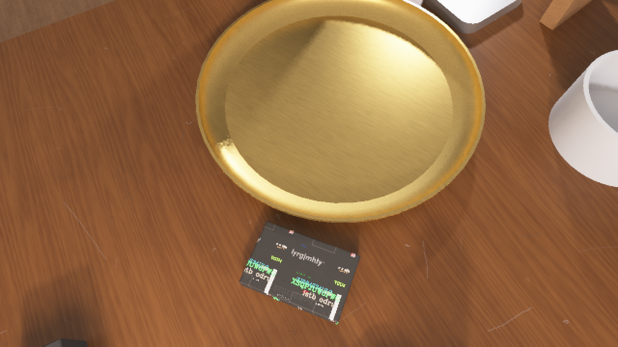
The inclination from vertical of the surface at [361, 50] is 90 degrees.
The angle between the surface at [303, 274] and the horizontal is 0 degrees.
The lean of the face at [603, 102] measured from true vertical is 90 degrees.
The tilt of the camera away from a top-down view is 26 degrees.
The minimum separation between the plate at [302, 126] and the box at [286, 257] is 1.1 cm.
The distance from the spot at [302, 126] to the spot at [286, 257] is 12.4 cm.
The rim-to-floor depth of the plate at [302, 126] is 1.9 cm.
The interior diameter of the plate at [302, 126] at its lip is 25.3 cm.
